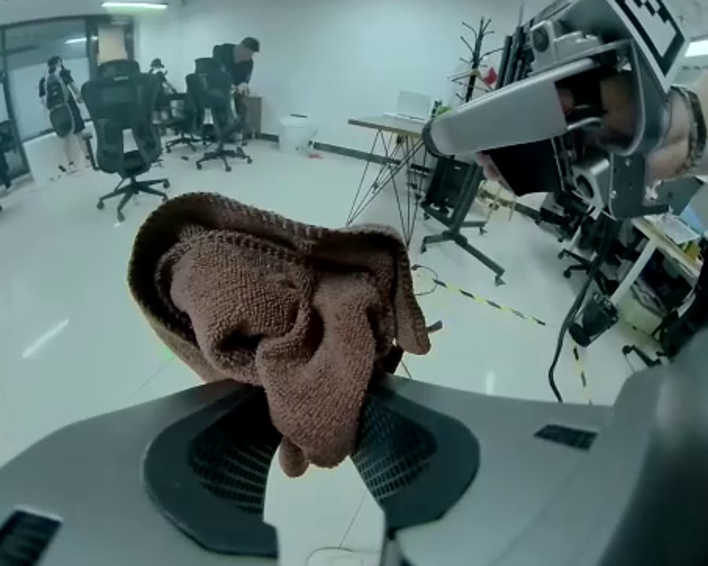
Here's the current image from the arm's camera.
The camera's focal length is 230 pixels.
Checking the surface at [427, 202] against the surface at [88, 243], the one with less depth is the surface at [88, 243].
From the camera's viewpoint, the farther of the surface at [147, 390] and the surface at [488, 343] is the surface at [488, 343].
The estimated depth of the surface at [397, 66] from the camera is 229.5 cm.
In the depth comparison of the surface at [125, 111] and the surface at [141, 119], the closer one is the surface at [125, 111].
